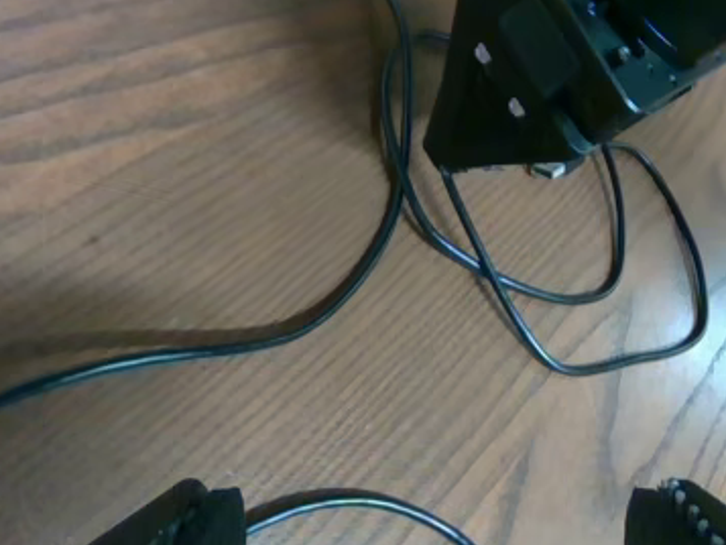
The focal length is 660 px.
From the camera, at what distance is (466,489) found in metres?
0.25

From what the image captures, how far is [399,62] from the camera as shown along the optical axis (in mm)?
318

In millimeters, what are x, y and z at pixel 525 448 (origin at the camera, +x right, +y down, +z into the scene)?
(67, 72, 265)

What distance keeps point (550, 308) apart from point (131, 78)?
0.20 meters

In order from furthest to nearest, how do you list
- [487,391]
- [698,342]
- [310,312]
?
[698,342], [487,391], [310,312]

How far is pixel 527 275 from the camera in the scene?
0.30 m

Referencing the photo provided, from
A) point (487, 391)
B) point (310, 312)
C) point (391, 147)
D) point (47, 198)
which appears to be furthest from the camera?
point (391, 147)

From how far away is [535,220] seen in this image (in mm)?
320

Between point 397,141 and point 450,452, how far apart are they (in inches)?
5.41

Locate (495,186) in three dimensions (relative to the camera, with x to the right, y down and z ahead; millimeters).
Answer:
(65, -42, 316)

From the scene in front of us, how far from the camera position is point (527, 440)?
0.877ft

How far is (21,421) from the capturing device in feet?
0.64

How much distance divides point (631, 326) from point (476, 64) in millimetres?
170

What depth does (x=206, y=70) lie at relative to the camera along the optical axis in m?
0.27

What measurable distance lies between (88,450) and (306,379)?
2.79 inches

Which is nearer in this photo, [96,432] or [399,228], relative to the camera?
[96,432]

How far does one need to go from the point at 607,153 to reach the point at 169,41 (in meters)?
0.23

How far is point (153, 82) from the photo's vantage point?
254mm

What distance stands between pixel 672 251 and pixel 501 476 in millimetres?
188

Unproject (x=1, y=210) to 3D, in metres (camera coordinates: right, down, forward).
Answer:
(-0.109, -0.019, 0.214)

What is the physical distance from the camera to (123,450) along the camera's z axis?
202 mm

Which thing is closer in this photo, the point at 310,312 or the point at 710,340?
the point at 310,312

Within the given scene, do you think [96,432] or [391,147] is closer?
[96,432]
